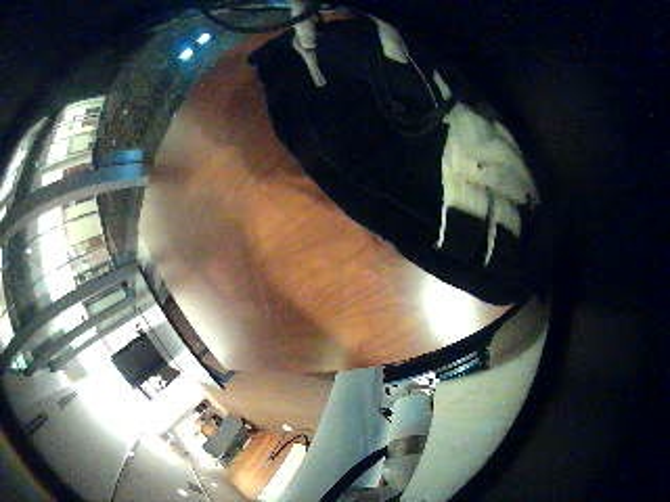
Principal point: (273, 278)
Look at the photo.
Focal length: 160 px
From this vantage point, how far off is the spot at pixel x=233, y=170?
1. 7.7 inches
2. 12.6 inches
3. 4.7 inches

1

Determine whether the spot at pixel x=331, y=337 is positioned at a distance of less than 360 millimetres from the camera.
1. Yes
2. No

1

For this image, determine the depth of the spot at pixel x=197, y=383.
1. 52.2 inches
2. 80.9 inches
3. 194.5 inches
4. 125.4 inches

3

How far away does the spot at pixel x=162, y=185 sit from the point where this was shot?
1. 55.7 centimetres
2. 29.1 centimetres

2

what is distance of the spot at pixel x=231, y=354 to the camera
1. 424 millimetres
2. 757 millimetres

1

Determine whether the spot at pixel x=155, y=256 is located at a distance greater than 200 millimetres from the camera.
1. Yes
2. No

1

